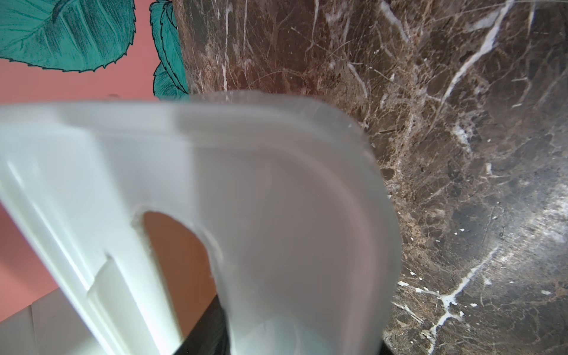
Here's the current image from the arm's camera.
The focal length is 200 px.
Prompt: Let me know the depth of the surface at (471, 13).
(A) 7.8 cm (B) 15.5 cm (C) 30.7 cm
Response: (B) 15.5 cm

Prompt: How far does the surface at (163, 41) lie from the point of view of this shot?
(A) 42.0 cm (B) 68.2 cm
Response: (A) 42.0 cm

Prompt: Okay, the surface at (90, 34) versus the surface at (372, 111): which one's closer to the camera?
(A) the surface at (372, 111) (B) the surface at (90, 34)
Response: (A) the surface at (372, 111)

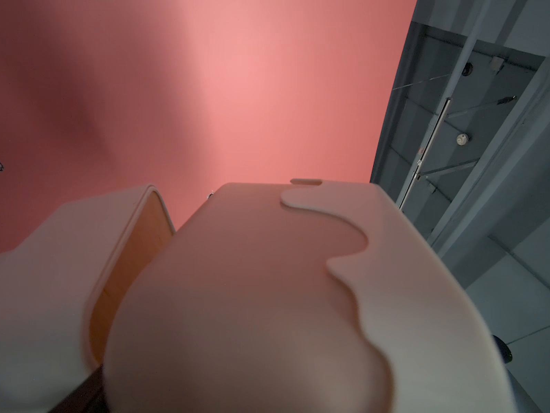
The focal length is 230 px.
Prompt: Let me know the depth of the surface at (86, 23).
(A) 25.8 cm (B) 11.8 cm (C) 5.4 cm
Response: (A) 25.8 cm

Prompt: How far does the surface at (31, 44) lie from the point of view of this shot?
(A) 25.2 cm (B) 12.9 cm
Response: (A) 25.2 cm

Prompt: Okay, the surface at (507, 121) versus the surface at (21, 145): which one's closer to the camera?
(A) the surface at (507, 121) (B) the surface at (21, 145)
Response: (B) the surface at (21, 145)

